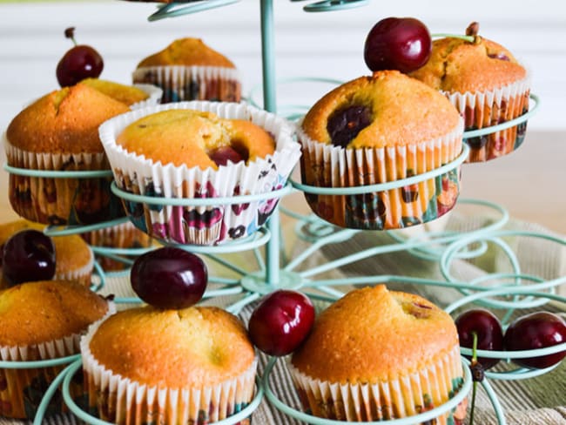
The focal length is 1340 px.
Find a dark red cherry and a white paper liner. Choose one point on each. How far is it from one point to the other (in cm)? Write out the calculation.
Dark red cherry: pixel (169, 278), depth ≈ 46.0 cm
White paper liner: pixel (202, 179), depth ≈ 47.0 cm
Difference in the image plane ≈ 3.6 cm
Depth difference = 47.0 - 46.0 = 1.0 cm
Straight-line distance = sqrt(difference in the image plane^2 + depth difference^2) = sqrt(3.6^2 + 1.0^2) = 3.7 cm
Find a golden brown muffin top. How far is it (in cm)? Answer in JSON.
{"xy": [374, 337], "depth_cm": 45.9}
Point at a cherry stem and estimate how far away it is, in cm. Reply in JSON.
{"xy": [454, 37], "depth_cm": 53.2}
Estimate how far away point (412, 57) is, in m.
0.503
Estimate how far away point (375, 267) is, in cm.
72.2
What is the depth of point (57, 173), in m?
0.514
